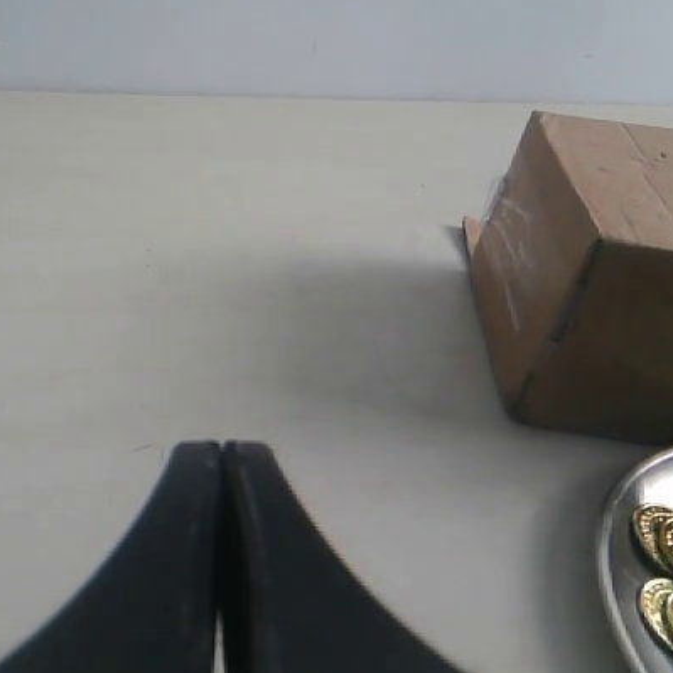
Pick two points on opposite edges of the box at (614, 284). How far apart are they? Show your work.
Actual size ≈ 16.0 cm
Edges: (614, 122), (614, 436)
Apparent size = 436 - 122 = 314 px
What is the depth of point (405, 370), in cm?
41.7
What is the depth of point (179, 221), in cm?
51.3
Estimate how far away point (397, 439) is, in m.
0.376
